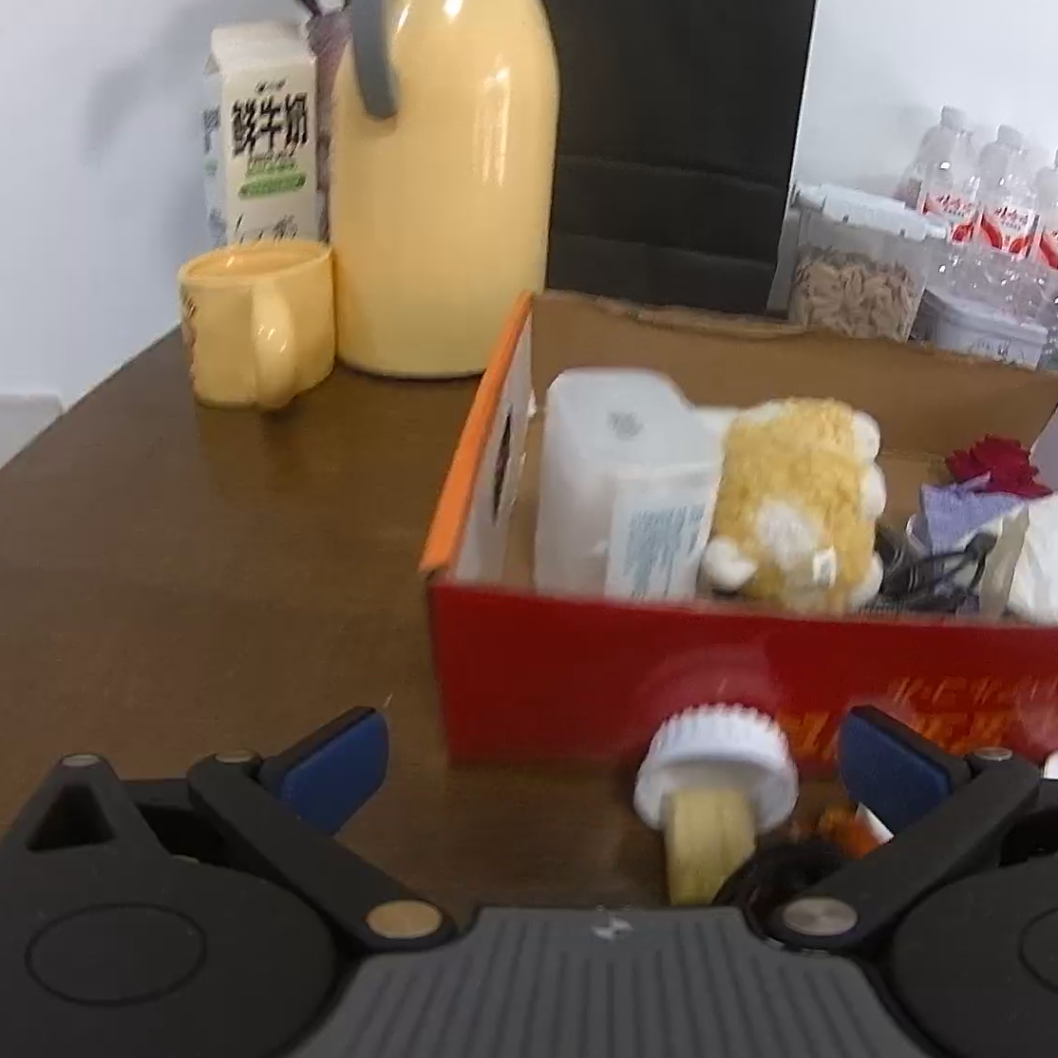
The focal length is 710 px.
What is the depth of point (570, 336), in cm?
34.9
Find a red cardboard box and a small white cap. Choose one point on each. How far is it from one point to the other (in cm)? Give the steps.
Red cardboard box: at (537, 676), depth: about 17.0 cm
Small white cap: at (711, 745), depth: about 16.6 cm
Offset across the image: about 4.5 cm
Depth offset = 17.0 - 16.6 = 0.4 cm
Total distance = sqrt(offset across the image^2 + depth offset^2) = sqrt(4.5^2 + 0.4^2) = 4.5 cm
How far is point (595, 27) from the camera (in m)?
0.413
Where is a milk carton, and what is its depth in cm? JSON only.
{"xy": [263, 102], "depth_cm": 37.7}
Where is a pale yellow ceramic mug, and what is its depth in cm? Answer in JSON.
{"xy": [257, 304], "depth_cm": 31.6}
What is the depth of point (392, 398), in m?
0.387
